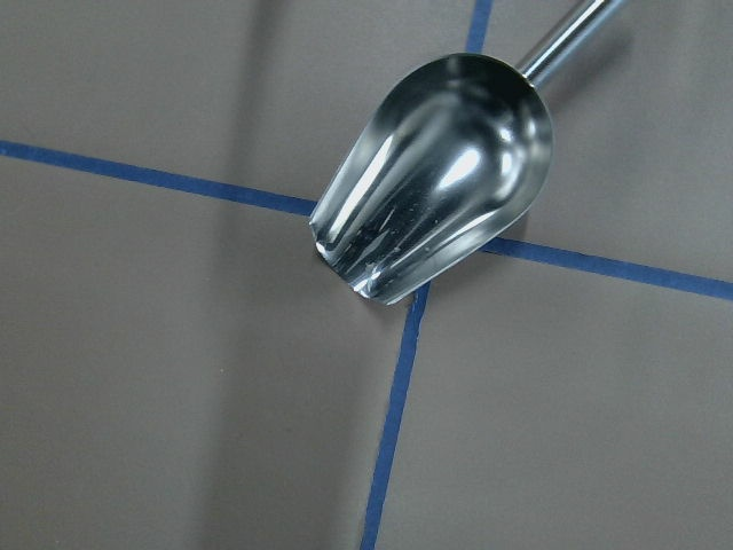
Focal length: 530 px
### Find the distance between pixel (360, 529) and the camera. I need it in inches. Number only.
12.9

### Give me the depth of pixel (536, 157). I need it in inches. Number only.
11.0

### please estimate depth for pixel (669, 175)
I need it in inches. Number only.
12.0

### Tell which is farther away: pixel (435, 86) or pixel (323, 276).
pixel (323, 276)

